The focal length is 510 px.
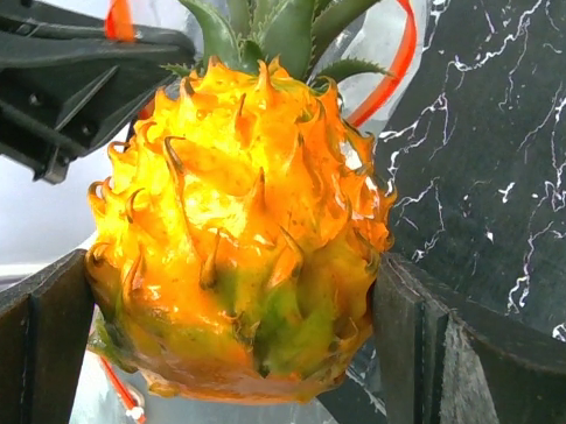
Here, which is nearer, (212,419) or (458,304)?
(458,304)

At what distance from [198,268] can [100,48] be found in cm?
15.5

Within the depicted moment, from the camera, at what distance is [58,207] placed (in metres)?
0.778

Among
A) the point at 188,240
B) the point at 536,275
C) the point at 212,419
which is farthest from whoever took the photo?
the point at 212,419

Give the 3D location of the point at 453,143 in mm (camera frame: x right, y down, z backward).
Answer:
(133, -54, -401)

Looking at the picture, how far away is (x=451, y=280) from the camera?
0.402 m

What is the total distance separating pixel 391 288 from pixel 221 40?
0.338 feet

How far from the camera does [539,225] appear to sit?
354mm

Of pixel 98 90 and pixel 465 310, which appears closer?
pixel 465 310

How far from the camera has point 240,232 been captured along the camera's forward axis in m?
0.119

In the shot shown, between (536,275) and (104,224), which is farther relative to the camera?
(536,275)

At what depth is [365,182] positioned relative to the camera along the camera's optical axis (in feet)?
0.463

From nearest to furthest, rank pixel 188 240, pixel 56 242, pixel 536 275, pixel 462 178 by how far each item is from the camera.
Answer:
pixel 188 240
pixel 536 275
pixel 462 178
pixel 56 242

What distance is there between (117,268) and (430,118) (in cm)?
34.3

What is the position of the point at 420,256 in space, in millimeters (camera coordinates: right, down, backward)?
(113, 37, -422)

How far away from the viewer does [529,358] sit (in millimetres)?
72

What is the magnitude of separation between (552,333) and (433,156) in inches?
6.13

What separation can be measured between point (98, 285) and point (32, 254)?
29.57 inches

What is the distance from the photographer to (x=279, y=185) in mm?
127

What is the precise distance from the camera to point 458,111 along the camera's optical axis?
0.398 metres

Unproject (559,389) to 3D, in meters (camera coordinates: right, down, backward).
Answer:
(0.033, 0.022, -0.062)

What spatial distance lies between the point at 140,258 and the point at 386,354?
7.0cm

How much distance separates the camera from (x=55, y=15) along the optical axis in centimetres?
23.5
